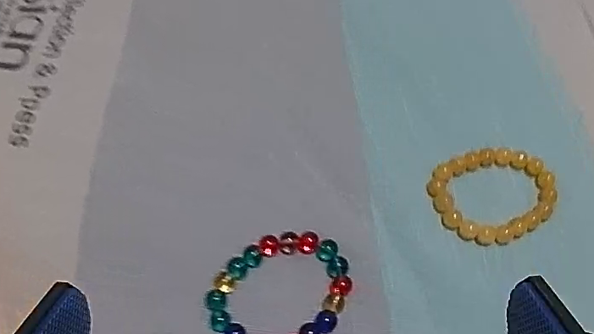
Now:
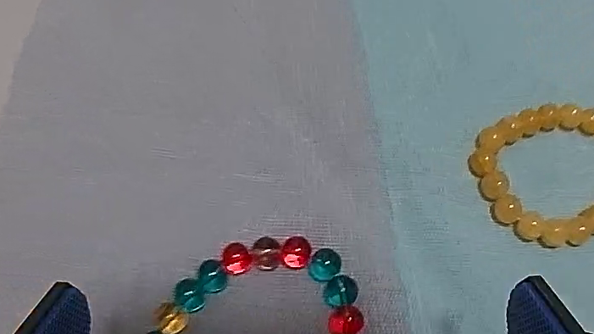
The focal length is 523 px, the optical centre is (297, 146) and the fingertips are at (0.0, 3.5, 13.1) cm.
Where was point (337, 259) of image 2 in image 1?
[335, 246]
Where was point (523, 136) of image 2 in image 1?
[466, 170]
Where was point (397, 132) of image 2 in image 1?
[378, 166]
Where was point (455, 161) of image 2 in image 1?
[417, 185]
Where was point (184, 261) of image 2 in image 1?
[233, 246]
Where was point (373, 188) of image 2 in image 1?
[360, 201]
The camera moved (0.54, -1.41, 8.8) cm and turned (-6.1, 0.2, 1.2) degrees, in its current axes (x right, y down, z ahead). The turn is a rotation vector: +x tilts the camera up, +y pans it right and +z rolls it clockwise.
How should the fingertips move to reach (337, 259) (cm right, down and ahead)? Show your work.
Same point in image 1: (335, 246)
Lens distortion: small
With the camera's turn undone = (335, 246) rotated by (6.1, -0.2, -1.2) degrees = (334, 188)
Disparity in y = 188 − 259 = -71 px
Pixels from centre = 188 − 146 = 42 px
Depth = (focal length × move down − pixels from centre × move ahead) / disparity = (523 × (-1.41) − 42 × 8.8) / (-71) = (-737.43 − 369.6) / (-71) = -1107.03 / (-71) = 15.6 cm
Right of the camera = (x − centre x) × depth / focal length = (337 − 297) × 15.6 / 523 = 1.2 cm
Down from the camera = (y − centre y) × depth / focal length = (259 − 146) × 15.6 / 523 = 3.4 cm
From the fingertips = (right, down, depth) − fingertips = (1.2, 3.4, 15.6) − (0.0, 3.5, 13.1) = (1.2, -0.1, 2.5) cm
Between the fingers? no
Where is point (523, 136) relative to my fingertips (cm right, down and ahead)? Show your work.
Same point in image 1: (466, 170)
Lens distortion: too large to triangulate
Estimated depth ≈ 18.4 cm
Right of the camera ≈ 8.5 cm
Down from the camera ≈ -0.4 cm
From the fingertips = (right, down, depth) − fingertips = (8.5, -0.4, 18.4) − (0.0, 3.5, 13.1) = (8.5, -3.9, 5.3) cm
Between the fingers? no
